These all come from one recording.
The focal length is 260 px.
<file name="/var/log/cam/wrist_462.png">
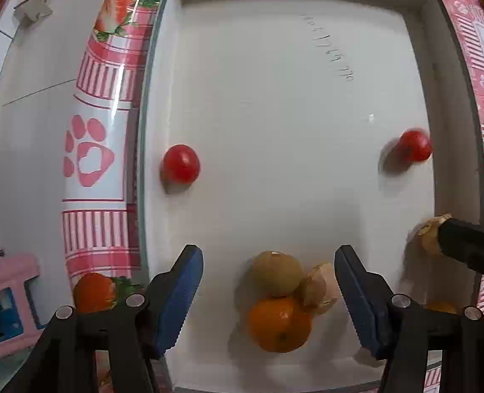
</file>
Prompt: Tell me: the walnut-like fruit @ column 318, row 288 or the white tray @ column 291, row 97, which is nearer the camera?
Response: Of the walnut-like fruit @ column 318, row 288 and the white tray @ column 291, row 97, the shallower in depth is the walnut-like fruit.

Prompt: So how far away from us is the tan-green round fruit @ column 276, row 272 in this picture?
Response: Measured from the camera, the tan-green round fruit @ column 276, row 272 is 13.5 centimetres away.

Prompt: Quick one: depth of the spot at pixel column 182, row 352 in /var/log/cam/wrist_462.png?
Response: Measured from the camera, the spot at pixel column 182, row 352 in /var/log/cam/wrist_462.png is 16.3 centimetres away.

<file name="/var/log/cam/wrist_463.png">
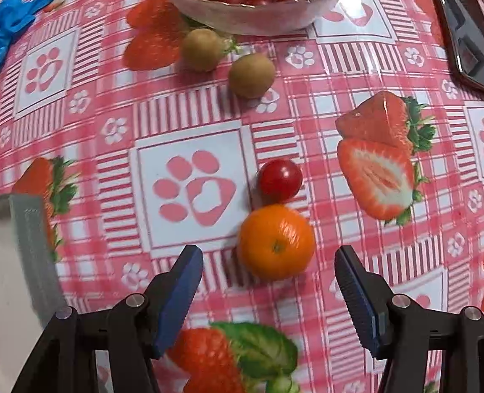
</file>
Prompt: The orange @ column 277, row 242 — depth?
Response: By my estimate, the orange @ column 277, row 242 is 11.8 centimetres from the camera.

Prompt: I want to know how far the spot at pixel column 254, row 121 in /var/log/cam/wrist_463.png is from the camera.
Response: The range from the camera to the spot at pixel column 254, row 121 in /var/log/cam/wrist_463.png is 15.1 centimetres.

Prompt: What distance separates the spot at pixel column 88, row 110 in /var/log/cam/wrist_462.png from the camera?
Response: By my estimate, the spot at pixel column 88, row 110 in /var/log/cam/wrist_462.png is 14.3 centimetres from the camera.

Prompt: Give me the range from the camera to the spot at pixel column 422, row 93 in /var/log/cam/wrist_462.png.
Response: From where the picture was taken, the spot at pixel column 422, row 93 in /var/log/cam/wrist_462.png is about 14.6 centimetres away.

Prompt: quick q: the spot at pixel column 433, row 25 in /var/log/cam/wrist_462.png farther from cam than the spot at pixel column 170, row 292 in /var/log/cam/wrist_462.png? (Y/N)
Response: Y

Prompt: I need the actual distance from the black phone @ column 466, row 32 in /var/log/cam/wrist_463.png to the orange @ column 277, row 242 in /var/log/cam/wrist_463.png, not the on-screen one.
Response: The Euclidean distance from the black phone @ column 466, row 32 in /var/log/cam/wrist_463.png to the orange @ column 277, row 242 in /var/log/cam/wrist_463.png measures 26.7 centimetres.

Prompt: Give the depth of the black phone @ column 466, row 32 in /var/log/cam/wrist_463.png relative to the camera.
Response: Relative to the camera, the black phone @ column 466, row 32 in /var/log/cam/wrist_463.png sits at a depth of 14.0 centimetres.

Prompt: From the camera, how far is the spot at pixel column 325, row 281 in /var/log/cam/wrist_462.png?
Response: From where the picture was taken, the spot at pixel column 325, row 281 in /var/log/cam/wrist_462.png is about 13.2 centimetres away.

